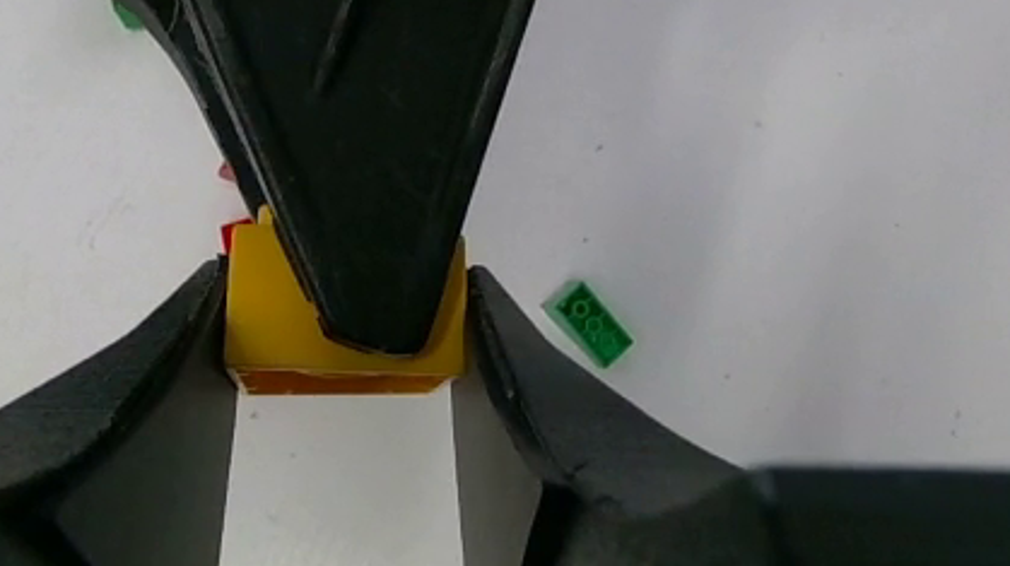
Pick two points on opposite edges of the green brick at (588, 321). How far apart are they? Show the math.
Real size ≈ 3.5 cm
Endpoints: (559, 291), (620, 355)
Apparent size = √((620 - 559)² + (355 - 291)²) = 88 px
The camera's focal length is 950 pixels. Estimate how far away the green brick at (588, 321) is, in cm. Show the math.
Distance = focal length × real size / apparent size = 950 × 3.5 / 88 = 37.8 cm
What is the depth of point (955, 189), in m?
0.386
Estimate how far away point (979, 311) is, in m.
0.365
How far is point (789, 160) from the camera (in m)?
0.399
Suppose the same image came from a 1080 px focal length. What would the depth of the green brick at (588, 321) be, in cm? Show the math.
Distance = focal length × real size / apparent size = 1080 × 3.5 / 88 = 43.0 cm
